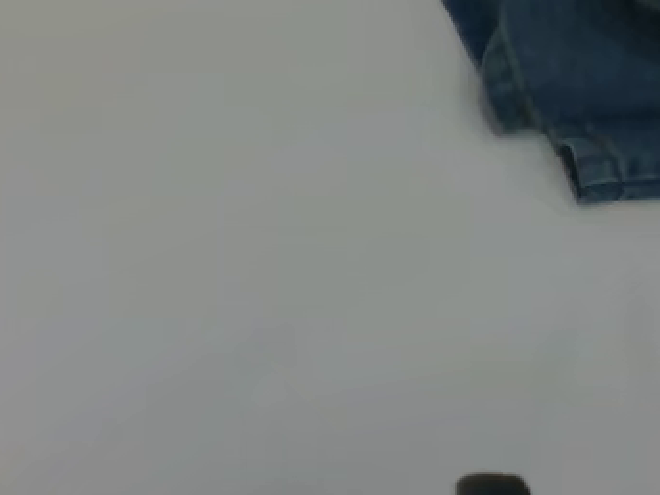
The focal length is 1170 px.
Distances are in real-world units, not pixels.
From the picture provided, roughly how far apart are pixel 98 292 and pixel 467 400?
0.155 meters

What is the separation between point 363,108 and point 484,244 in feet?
0.283

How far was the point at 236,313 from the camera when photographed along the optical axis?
467 mm

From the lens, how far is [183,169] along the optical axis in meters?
0.506

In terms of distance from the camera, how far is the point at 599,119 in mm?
486

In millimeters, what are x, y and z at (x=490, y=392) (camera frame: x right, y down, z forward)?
(60, 55, 439)

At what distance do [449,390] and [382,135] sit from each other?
0.402 feet

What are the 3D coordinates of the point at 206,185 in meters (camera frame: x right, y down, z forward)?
(-0.052, -0.026, 0.501)

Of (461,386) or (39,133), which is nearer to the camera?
(461,386)

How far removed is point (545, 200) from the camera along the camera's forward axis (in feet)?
1.574

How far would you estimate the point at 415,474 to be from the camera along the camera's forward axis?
425 millimetres

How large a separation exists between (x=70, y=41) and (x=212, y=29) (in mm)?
66

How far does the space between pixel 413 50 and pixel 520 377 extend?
0.164 m

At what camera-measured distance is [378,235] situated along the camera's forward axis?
0.479 m

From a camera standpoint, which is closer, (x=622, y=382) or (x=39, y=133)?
(x=622, y=382)

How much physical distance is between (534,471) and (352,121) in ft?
0.570

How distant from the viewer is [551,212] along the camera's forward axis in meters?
0.477

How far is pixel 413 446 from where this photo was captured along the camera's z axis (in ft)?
1.414

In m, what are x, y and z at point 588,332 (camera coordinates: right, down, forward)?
(0.099, 0.033, 0.448)

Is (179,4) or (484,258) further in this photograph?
(179,4)

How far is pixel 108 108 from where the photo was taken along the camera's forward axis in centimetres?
52.7
